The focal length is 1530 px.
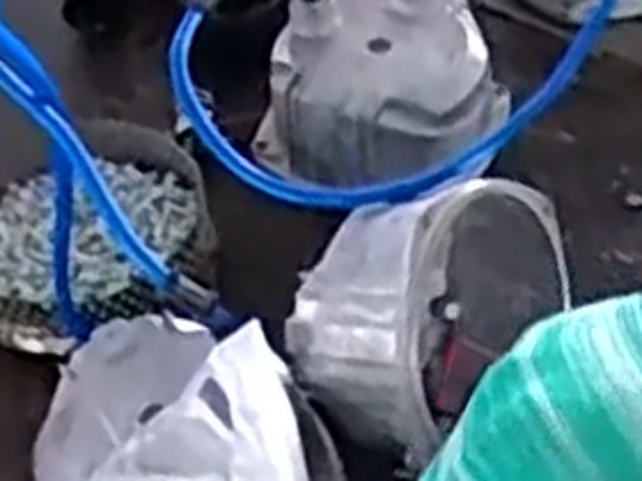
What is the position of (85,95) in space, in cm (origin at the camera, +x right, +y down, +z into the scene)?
(-14.1, -8.8, 93.6)

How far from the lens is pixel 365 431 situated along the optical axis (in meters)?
0.676

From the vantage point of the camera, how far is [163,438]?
0.611 meters

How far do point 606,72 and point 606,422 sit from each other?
0.700m

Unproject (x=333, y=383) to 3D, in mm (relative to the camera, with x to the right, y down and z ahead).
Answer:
(6, 63, 669)

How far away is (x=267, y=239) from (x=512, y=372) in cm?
58.5

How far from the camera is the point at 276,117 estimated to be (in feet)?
2.851

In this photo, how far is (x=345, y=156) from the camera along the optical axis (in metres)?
0.820

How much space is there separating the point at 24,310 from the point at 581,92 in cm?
34.8

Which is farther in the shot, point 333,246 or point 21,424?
point 21,424

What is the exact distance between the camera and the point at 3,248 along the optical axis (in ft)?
2.748

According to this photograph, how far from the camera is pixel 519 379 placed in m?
0.263

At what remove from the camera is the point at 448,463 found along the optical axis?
25.4cm

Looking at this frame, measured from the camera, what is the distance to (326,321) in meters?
0.668

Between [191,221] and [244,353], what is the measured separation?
0.313 metres

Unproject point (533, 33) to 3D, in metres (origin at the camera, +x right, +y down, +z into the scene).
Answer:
(0.135, -0.132, 0.968)

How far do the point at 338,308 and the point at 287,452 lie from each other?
14.9cm

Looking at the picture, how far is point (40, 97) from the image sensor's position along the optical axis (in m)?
0.660

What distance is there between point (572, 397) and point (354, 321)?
1.339 ft
